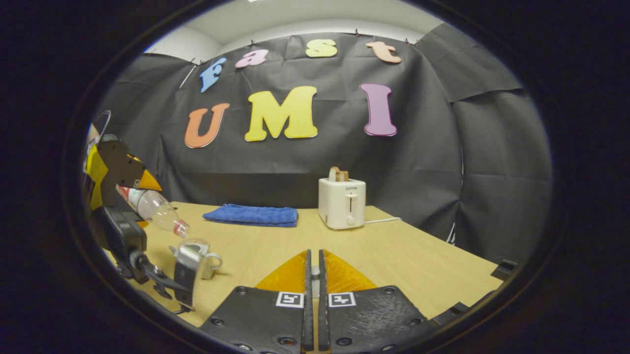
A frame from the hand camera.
does point (x=355, y=225) sit closer to the lens than point (x=312, y=170) does
(A) Yes (B) No
(A) Yes
does point (x=408, y=110) sit closer to the lens than point (x=205, y=85) does
(A) Yes (B) No
(A) Yes
How far is point (x=381, y=162) from where the picture was taken?
(A) 62.3 inches (B) 40.4 inches (C) 26.2 inches
(C) 26.2 inches
Checking: how far is point (x=436, y=230) from my camera right now?
(A) 24.2 inches (B) 70.8 inches (C) 41.4 inches (D) 121.1 inches
(A) 24.2 inches
Please tell me the depth of point (x=201, y=144) as seen from the camera.
(A) 41.7 inches (B) 27.6 inches
(B) 27.6 inches
